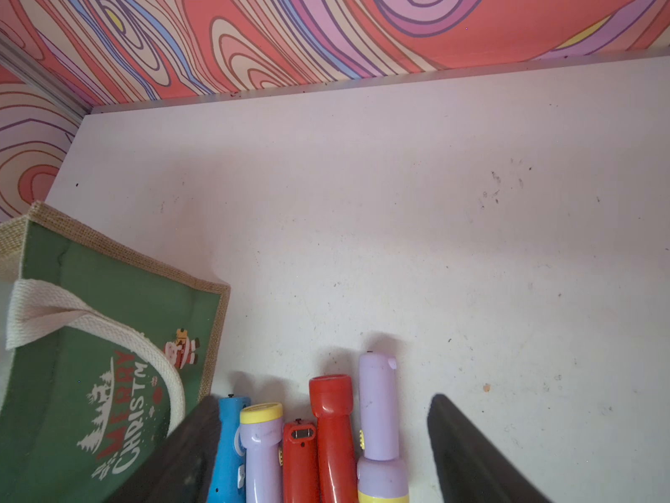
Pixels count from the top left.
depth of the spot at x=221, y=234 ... 0.42 m
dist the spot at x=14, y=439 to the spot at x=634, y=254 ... 0.53 m
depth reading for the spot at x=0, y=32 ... 0.51 m
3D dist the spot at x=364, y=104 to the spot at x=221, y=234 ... 0.30 m
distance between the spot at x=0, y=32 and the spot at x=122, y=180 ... 0.36 m
